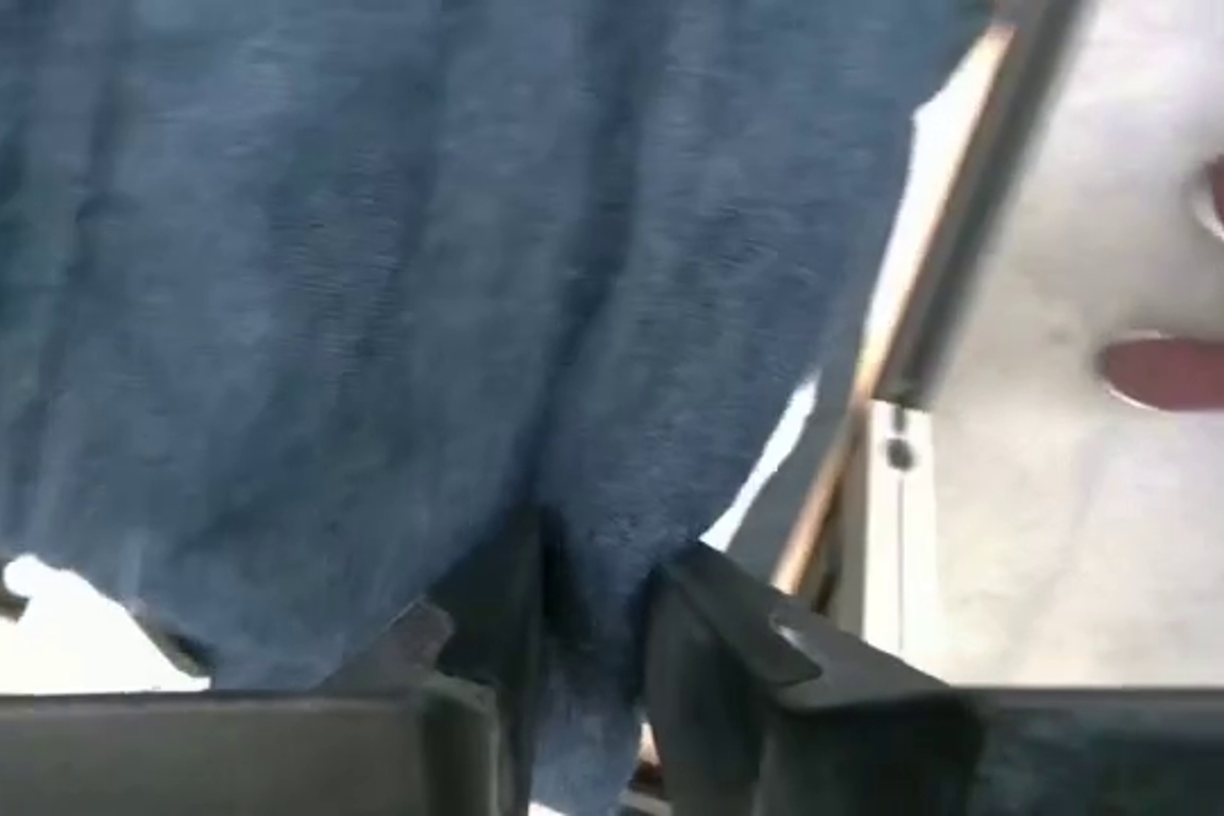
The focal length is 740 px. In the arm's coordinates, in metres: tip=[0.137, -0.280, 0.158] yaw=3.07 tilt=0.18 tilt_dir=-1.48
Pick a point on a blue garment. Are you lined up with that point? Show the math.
Blue garment: pixel (561, 565)
Spot straight below the gripper: (579, 542)
Error right in the picture ≈ -0.003 m
Error up in the picture ≈ 0.001 m
Picture right, in the arm's axes = (cos(yaw), sin(yaw)) = (cos(3.07), sin(3.07)) = (-0.997, 0.072)
Picture up, in the arm's axes = (-sin(yaw), cos(yaw)) = (-0.072, -0.997)
Move = error right × picture right + error up × picture up = -0.003 × (-0.997, 0.072) + 0.001 × (-0.072, -0.997) = (0.003, -0.001) m
Target = tip + move = (0.137, -0.280) + (0.003, -0.001) = (0.140, -0.281) m
Length of the move = √(0.003² + (-0.001)²) = 0.003 m
Lined up (within 0.02 m)? 0.003 < 0.02, so yes
